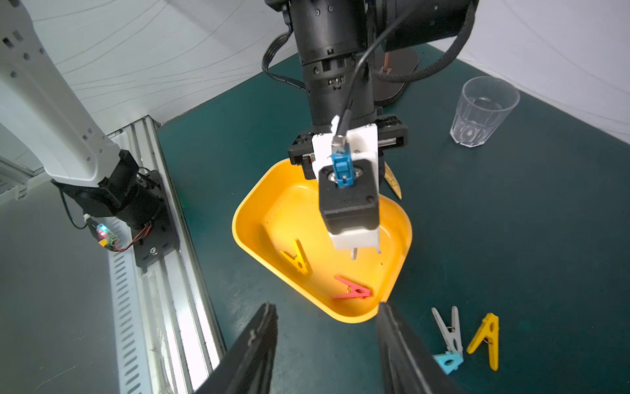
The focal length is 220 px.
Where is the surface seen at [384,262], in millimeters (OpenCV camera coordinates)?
(105, 100, 345)

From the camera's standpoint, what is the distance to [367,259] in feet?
1.152

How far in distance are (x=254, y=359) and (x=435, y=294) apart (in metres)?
0.318

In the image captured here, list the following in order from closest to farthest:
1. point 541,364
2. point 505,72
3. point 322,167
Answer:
point 322,167, point 541,364, point 505,72

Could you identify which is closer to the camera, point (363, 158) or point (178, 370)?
point (363, 158)

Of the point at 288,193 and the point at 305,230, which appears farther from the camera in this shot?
the point at 288,193

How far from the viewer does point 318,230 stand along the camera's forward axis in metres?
0.385

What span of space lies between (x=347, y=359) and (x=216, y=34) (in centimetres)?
70.9

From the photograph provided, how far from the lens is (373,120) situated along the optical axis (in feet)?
0.636

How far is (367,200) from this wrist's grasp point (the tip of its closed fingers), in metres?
0.067

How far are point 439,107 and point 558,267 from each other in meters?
0.353

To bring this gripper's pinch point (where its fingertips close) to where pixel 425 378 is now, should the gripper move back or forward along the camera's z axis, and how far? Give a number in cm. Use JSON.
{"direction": "back", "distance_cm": 3.9}

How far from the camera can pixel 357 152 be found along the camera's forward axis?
0.181 metres

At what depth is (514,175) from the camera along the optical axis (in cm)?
40.1

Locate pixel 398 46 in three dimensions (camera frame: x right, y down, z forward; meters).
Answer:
(0.065, -0.111, 0.178)

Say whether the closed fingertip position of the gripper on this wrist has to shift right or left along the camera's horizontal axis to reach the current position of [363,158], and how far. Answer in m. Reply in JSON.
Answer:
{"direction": "right", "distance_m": 0.030}

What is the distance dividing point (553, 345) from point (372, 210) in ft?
1.107

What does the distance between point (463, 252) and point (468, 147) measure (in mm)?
214

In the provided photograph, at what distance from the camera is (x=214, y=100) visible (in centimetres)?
62.1

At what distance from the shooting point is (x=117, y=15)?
1.497 feet

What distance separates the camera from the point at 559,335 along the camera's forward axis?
27.8 cm

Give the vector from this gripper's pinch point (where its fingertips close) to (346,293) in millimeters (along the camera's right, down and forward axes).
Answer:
(38, 86, 235)

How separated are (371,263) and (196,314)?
0.922 ft

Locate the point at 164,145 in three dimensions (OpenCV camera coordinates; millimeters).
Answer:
(-382, -112, 548)

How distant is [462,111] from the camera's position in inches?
15.69

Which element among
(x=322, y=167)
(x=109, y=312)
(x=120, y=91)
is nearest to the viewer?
(x=322, y=167)

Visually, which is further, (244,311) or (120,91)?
(120,91)
